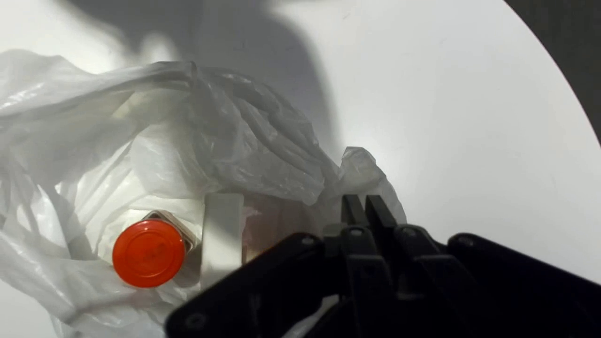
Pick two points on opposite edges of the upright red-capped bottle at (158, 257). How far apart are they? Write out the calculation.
Physical size: about 4.4 cm
Edge pixels: (128, 227), (176, 275)
Apparent size = sqrt((176 - 128)^2 + (275 - 227)^2) = 68 px
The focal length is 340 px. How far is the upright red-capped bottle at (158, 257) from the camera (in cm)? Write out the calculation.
Depth = focal length * physical size / apparent size = 340 * 4.4 / 68 = 22.0 cm
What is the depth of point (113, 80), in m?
0.241
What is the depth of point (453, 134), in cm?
42.9
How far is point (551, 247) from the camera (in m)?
0.458
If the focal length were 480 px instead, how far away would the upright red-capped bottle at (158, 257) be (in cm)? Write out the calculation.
Depth = focal length * physical size / apparent size = 480 * 4.4 / 68 = 31.1 cm
